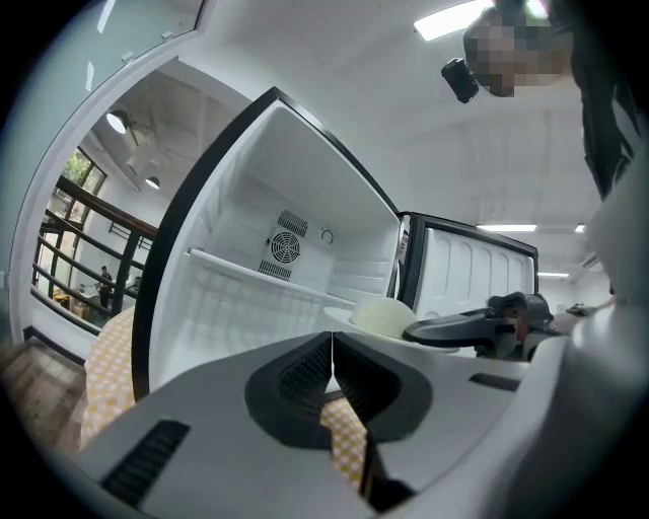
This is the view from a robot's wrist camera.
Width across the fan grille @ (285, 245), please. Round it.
8 cm

